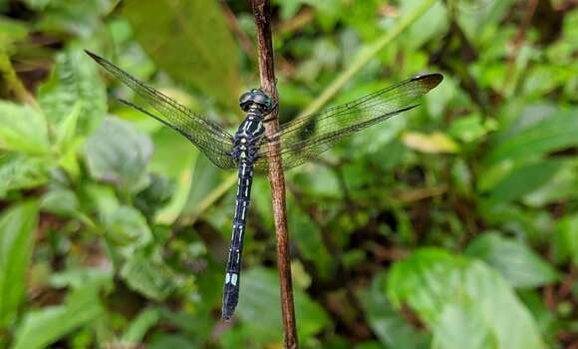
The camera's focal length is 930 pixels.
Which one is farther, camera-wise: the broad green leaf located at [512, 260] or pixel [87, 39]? pixel [87, 39]
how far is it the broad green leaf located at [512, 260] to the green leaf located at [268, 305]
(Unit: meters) approximately 0.095 meters
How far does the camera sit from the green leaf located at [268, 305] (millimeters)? approximately 332 millimeters
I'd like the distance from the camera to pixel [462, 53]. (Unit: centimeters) approximately 35.1 centimeters
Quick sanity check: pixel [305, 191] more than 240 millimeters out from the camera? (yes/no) yes
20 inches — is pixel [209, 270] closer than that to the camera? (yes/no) yes
